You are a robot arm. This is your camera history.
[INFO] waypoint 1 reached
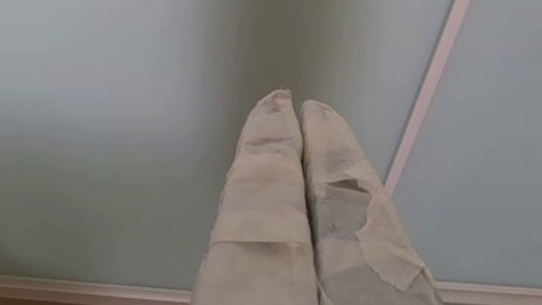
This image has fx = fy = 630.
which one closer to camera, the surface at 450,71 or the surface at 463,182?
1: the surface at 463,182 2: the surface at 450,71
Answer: 2: the surface at 450,71
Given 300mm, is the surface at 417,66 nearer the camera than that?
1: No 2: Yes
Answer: 1: No
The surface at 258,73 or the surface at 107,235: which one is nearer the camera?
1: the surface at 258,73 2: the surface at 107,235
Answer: 1: the surface at 258,73
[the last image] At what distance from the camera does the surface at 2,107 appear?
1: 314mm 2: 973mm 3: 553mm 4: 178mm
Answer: 3: 553mm
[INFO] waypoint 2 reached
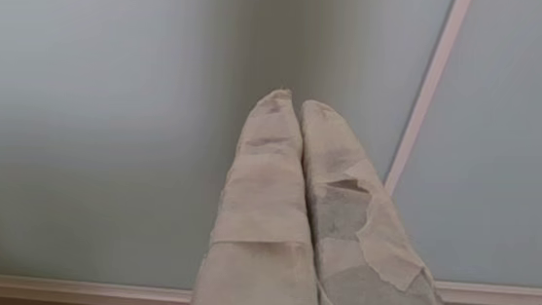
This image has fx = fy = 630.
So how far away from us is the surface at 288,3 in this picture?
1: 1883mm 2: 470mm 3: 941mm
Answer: 2: 470mm
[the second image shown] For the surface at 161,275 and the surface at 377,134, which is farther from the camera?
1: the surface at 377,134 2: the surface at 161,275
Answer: 2: the surface at 161,275
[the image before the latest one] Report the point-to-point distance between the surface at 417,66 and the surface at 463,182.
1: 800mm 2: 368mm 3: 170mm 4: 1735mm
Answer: 3: 170mm
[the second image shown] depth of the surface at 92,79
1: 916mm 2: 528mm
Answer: 2: 528mm
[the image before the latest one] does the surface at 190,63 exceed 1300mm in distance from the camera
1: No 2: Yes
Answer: 1: No
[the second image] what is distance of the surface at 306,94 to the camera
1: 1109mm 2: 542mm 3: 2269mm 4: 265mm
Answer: 2: 542mm
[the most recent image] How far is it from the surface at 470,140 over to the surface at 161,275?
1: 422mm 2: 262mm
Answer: 1: 422mm
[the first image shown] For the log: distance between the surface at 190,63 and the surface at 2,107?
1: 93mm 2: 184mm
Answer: 2: 184mm
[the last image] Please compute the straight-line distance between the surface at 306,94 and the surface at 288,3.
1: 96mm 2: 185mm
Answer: 1: 96mm
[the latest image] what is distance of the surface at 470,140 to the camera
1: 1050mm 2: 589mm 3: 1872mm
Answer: 2: 589mm
